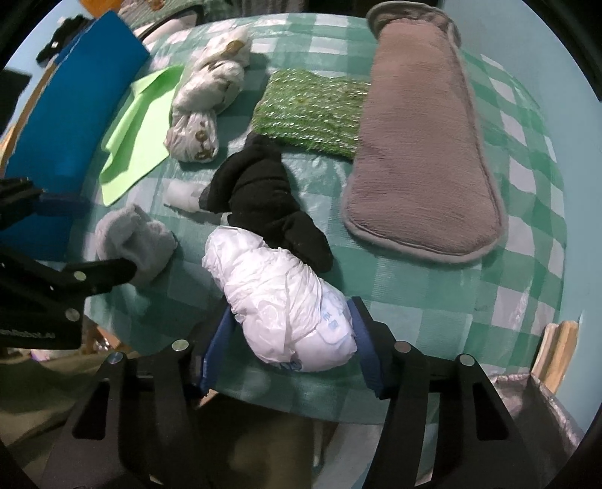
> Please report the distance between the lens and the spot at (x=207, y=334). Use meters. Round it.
About 0.08m.
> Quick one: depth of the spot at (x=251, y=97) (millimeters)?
About 164mm.
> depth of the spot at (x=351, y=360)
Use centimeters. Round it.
About 13cm.
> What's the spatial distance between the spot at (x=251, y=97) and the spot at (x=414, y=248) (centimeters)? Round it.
About 17cm.
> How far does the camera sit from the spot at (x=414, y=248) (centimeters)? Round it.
About 12cm.
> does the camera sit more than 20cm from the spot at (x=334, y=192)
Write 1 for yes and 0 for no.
0
